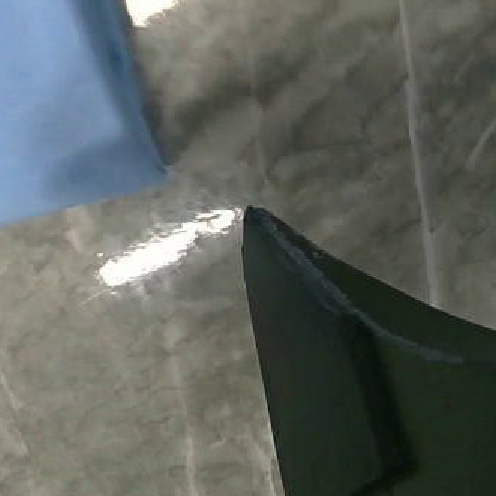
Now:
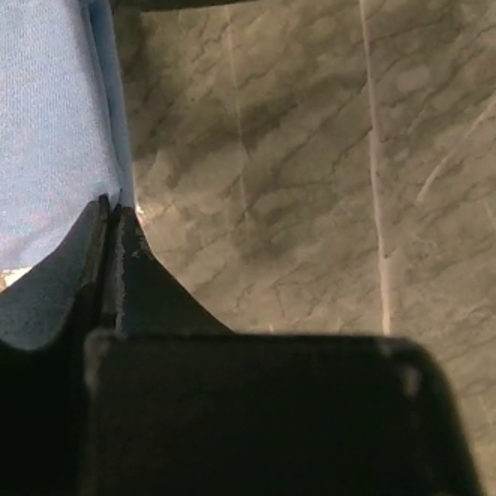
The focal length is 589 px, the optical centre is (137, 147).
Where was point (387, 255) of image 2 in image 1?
[432, 229]
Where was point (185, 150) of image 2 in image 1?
[193, 108]
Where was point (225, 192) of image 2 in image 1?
[240, 155]
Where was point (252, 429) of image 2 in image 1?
on the gripper
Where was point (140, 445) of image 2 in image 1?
on the gripper
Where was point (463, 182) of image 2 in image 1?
out of view
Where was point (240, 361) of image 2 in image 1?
on the gripper
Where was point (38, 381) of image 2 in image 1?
on the gripper
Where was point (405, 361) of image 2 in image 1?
on the gripper
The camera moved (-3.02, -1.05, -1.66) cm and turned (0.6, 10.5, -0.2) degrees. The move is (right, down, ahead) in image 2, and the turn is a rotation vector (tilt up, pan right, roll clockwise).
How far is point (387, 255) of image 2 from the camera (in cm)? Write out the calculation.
Same point in image 1: (432, 229)
Lens distortion: small
Corrected for the turn = (432, 229) rotated by (-0.6, -10.5, 0.2) degrees = (307, 230)
Disparity in x = 307 - 387 = -80 px
Pixels from centre = 307 - 137 = 170 px
Depth = (focal length * move right - pixels from centre * move ahead) / disparity = (589 * (-3.02) - 170 * (-1.66)) / (-80) = (-1778.78 - (-282.2)) / (-80) = -1496.58 / (-80) = 18.7 cm
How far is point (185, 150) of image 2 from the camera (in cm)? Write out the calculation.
Same point in image 1: (193, 108)
Lens distortion: small
Corrected for the turn = (193, 108) rotated by (-0.6, -10.5, 0.2) degrees = (85, 114)
Disparity in x = 85 - 185 = -100 px
Pixels from centre = 85 - 137 = -52 px
Depth = (focal length * move right - pixels from centre * move ahead) / disparity = (589 * (-3.02) - (-52) * (-1.66)) / (-100) = (-1778.78 - 86.32) / (-100) = -1865.1 / (-100) = 18.7 cm
